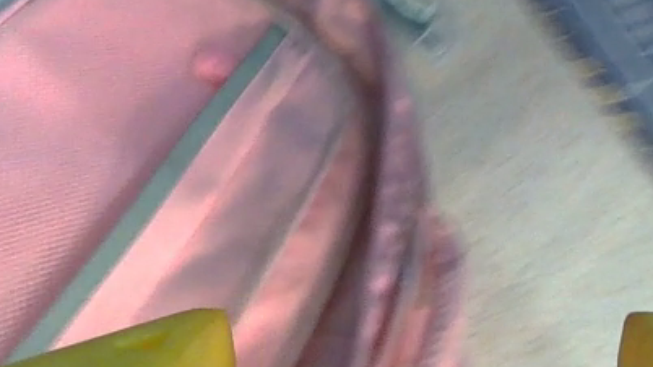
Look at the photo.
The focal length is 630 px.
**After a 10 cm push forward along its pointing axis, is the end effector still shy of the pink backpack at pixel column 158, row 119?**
yes

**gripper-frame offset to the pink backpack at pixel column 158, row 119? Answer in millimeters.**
left by 114 mm; down by 51 mm; forward by 169 mm

